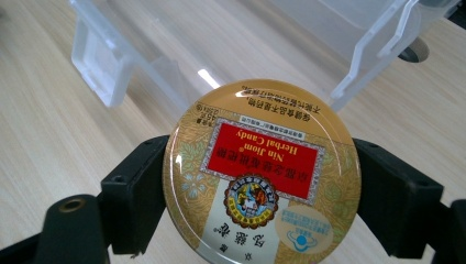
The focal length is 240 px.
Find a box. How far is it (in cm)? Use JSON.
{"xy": [196, 44], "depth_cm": 29.2}
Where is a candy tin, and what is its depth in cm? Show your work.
Position in the image: (263, 177)
Edges: (164, 171), (358, 171)
Apparent span = 358 - 164 = 194 px
True span: about 6.5 cm
Depth = focal length * true span / apparent span = 240 * 6.5 / 194 = 8.0 cm
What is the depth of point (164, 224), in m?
0.209
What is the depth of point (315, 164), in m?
0.079
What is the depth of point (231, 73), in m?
0.276
